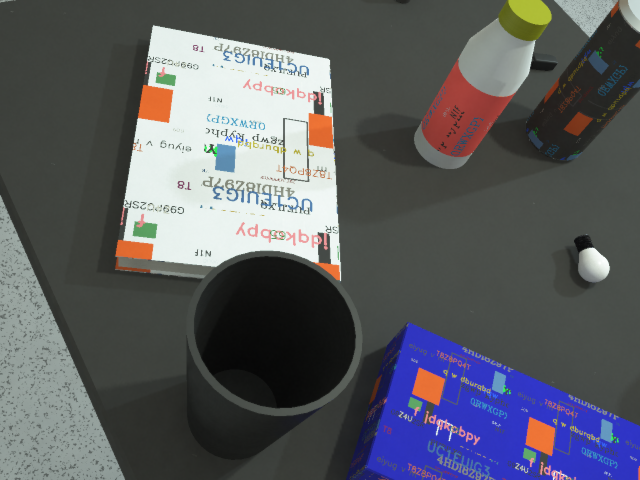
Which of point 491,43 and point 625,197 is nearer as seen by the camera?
point 491,43

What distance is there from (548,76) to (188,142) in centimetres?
35.7

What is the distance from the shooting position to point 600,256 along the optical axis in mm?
474

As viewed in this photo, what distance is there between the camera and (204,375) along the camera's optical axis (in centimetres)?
25.4

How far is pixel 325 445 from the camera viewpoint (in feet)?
1.21

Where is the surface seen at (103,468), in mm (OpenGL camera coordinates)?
(-309, -326, -935)

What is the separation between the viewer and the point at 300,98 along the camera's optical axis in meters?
0.48

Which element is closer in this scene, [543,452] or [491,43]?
[543,452]

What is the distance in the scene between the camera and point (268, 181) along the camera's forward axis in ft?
1.43

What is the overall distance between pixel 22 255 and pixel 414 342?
0.88 metres

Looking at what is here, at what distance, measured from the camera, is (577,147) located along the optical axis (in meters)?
0.53

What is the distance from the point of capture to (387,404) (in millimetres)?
352

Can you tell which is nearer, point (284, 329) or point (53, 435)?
point (284, 329)

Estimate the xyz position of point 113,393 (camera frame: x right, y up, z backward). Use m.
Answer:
(-0.111, -0.083, -0.352)

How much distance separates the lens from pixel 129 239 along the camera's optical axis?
1.265 ft

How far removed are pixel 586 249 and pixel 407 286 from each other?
5.72 inches

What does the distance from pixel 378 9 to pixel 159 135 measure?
26.7 centimetres
